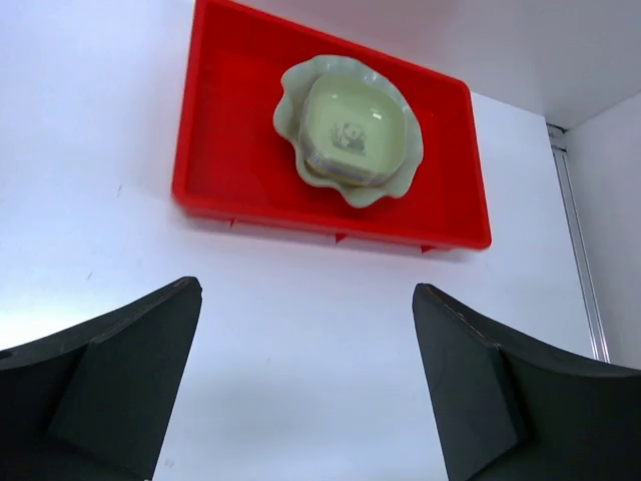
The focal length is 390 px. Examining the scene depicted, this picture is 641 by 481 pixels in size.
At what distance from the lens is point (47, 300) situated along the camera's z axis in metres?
0.393

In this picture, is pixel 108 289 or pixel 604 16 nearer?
pixel 108 289

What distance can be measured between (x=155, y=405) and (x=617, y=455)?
4.23 inches

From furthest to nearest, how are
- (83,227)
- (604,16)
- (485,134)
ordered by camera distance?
(485,134), (604,16), (83,227)

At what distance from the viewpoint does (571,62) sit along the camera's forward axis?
69.3cm

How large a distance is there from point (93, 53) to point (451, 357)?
1.833 feet

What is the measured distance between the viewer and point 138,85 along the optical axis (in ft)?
1.620

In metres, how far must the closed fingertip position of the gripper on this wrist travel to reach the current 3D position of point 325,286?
0.372

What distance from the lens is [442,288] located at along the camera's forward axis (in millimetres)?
599

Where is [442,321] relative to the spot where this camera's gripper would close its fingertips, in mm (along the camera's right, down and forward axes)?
(41, 5, -37)

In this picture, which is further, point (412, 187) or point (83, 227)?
point (412, 187)

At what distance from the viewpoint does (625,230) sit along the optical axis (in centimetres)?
76.0

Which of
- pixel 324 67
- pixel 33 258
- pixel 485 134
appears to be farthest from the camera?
pixel 485 134

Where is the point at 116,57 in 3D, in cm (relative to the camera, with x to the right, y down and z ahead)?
(-25.8, -23.6, 49.2)

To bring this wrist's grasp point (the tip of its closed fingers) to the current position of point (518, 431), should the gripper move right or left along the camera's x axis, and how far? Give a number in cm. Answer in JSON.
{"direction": "right", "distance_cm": 4.2}

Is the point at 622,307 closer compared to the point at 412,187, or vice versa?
the point at 412,187

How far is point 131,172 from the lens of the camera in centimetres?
46.1

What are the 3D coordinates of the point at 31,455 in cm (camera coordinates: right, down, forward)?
(-5.0, 3.7, 6.8)

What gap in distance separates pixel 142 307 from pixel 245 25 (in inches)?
20.03

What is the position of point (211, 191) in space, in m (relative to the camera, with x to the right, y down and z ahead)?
(-0.136, -0.065, 0.491)

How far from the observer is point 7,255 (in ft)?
1.280

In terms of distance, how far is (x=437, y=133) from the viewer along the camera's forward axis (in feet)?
2.230

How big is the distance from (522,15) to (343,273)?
483 mm

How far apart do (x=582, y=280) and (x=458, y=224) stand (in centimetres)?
35.5

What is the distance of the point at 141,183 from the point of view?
462 mm

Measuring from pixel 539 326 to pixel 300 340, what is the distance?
43.1 centimetres

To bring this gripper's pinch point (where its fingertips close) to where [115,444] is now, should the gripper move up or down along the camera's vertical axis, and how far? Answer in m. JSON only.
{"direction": "down", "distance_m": 0.030}
